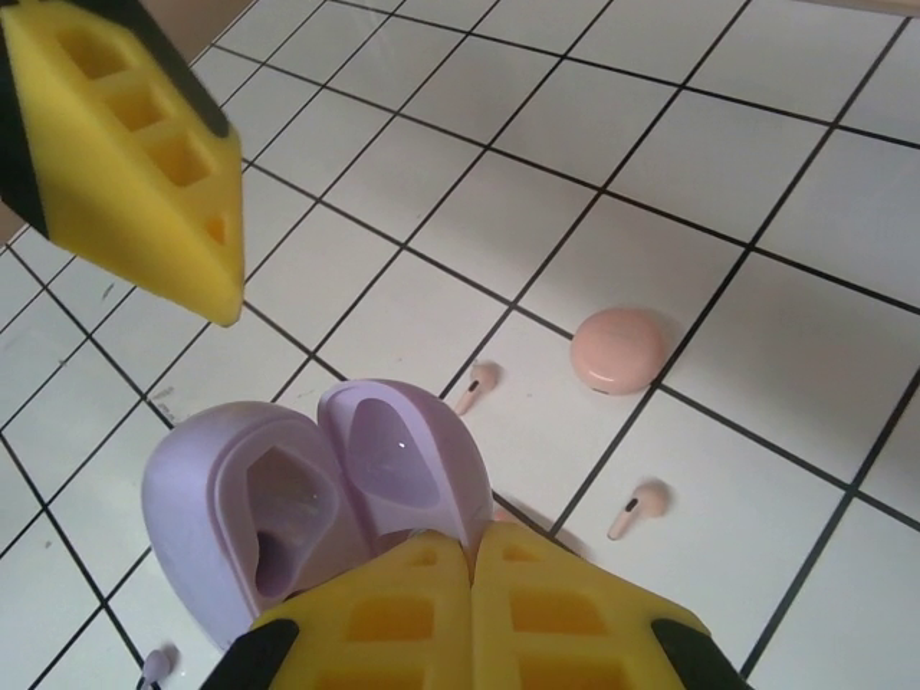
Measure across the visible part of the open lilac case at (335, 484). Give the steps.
Actual size ~ 4.7 cm
Opposite edges: (153, 551), (471, 435)
Apparent size = sqrt((471 - 153)**2 + (551 - 435)**2) = 338 px
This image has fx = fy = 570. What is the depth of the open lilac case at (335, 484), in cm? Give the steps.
Distance = focal length * actual size / apparent size = 570 * 4.7 / 338 = 7.9 cm
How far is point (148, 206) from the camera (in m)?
0.105
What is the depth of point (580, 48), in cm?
44.0
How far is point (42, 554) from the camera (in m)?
0.384
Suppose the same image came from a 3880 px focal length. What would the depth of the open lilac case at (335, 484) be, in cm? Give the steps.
Distance = focal length * actual size / apparent size = 3880 * 4.7 / 338 = 54.0 cm
